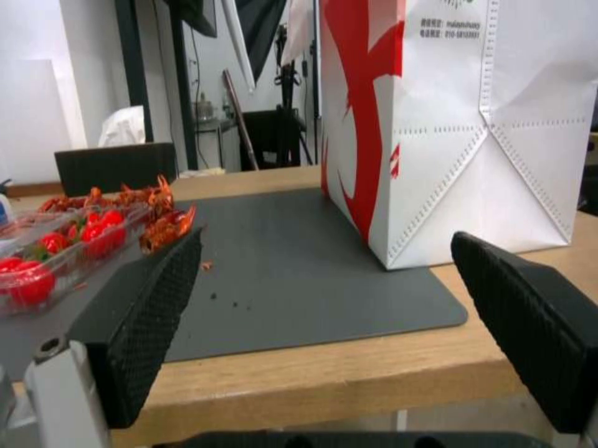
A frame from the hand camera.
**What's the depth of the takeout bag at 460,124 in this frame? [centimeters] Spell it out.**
twenty-six centimetres

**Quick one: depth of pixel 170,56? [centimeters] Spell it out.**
one hundred twenty-three centimetres

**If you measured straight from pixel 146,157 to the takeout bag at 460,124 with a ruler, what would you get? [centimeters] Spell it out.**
sixty-six centimetres

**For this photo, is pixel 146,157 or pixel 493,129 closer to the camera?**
pixel 493,129

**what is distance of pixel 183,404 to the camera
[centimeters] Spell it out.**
seventeen centimetres

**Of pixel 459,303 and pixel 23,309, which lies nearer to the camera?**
pixel 459,303

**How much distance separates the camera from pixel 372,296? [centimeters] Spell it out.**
twenty-five centimetres

